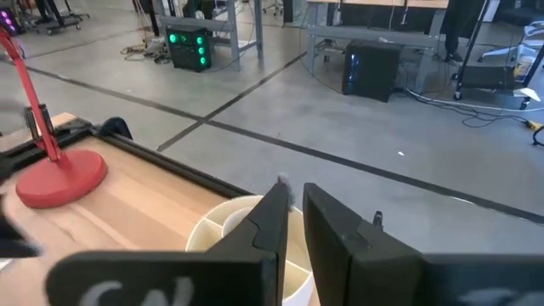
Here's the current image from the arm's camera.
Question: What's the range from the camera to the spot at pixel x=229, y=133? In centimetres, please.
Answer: 231.3 centimetres.

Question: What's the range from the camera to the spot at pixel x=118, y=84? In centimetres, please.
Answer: 323.3 centimetres.

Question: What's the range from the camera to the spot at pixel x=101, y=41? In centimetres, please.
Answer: 472.1 centimetres.

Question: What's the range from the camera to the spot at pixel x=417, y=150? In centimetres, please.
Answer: 203.3 centimetres.

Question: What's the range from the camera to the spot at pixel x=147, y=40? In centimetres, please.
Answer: 425.9 centimetres.

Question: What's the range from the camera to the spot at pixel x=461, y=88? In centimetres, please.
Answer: 269.6 centimetres.

